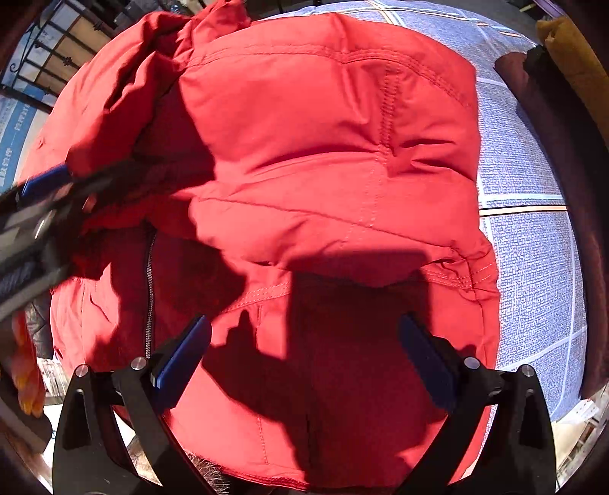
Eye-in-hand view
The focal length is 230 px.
Length of the straight line joining point (208, 110) and point (380, 57)? I need it in metres.
0.121 meters

Distance of point (380, 57) from camera < 0.25 meters? Return a boolean.
true

Give me the depth of point (208, 110). I need it in metres.
0.137 meters

I'd like to know which is nearer the camera: point (201, 319) or point (505, 257).
point (201, 319)

the camera and point (221, 237) less than 0.12 meters apart? Return a boolean.
false

What is the distance between the camera and point (464, 201)? I need it in metres.
0.121 meters

what is distance of point (413, 125) to the camera
I need it in metres.
0.121 meters

